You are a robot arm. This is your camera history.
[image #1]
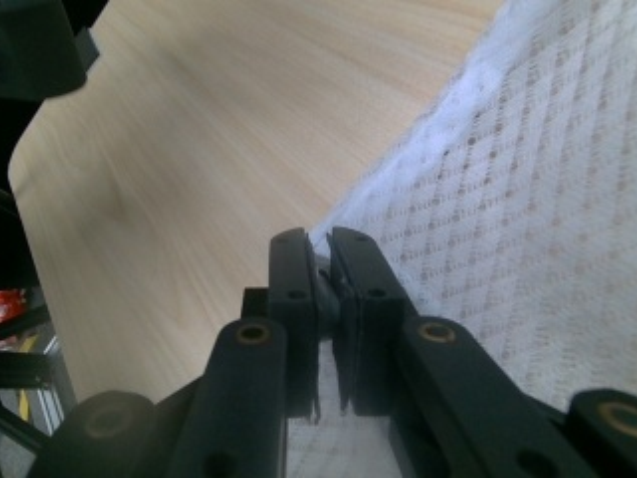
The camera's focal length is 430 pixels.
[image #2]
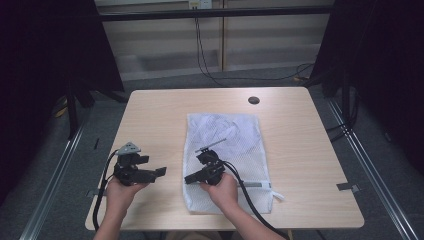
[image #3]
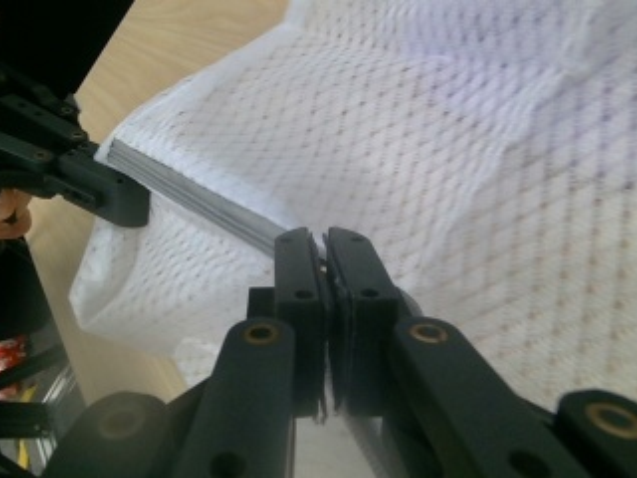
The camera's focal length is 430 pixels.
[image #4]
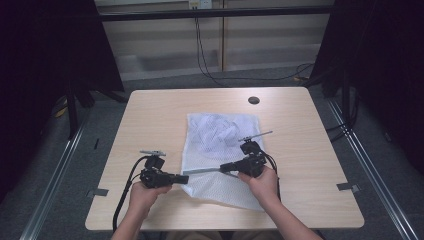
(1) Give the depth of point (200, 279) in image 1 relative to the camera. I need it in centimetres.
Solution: Around 17.4 cm.
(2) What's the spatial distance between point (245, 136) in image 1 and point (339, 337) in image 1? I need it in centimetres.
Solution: Around 12.1 cm.
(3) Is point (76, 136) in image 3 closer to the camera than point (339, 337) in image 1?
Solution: No.
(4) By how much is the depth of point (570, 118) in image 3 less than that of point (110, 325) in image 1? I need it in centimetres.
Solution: 6.1 cm.
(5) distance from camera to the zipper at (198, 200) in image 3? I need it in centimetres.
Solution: Around 14.9 cm.
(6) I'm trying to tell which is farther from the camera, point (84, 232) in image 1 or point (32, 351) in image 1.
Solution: Point (32, 351) in image 1.
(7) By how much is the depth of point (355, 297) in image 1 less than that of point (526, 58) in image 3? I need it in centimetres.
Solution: 7.3 cm.
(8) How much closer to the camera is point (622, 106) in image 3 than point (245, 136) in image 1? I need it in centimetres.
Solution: 5.4 cm.
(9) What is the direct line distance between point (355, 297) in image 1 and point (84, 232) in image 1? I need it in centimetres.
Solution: Around 20.8 cm.
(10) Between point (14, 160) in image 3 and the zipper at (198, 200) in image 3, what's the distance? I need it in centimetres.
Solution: Around 7.5 cm.
